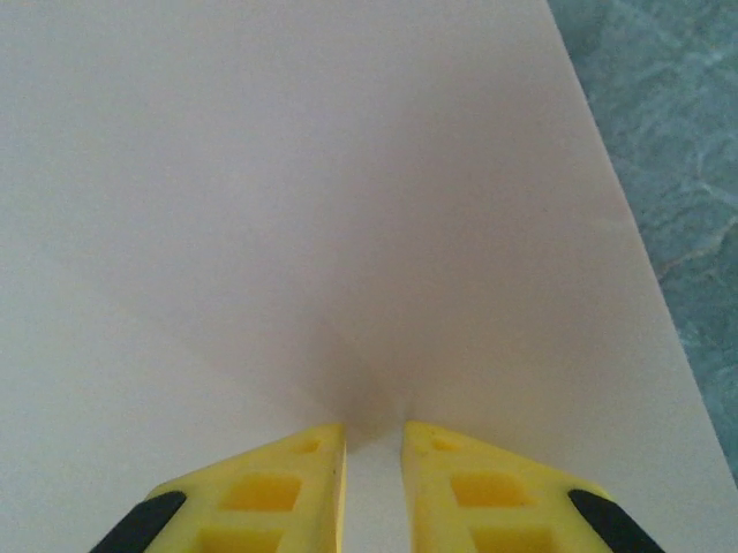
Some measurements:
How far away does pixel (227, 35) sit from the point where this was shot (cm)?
approximately 7.0 cm
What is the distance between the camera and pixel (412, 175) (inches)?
approximately 2.9 in
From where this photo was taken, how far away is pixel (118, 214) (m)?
approximately 0.083 m
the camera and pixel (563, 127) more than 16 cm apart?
no
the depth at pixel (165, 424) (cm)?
approximately 9.6 cm
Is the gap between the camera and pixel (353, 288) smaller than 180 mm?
yes
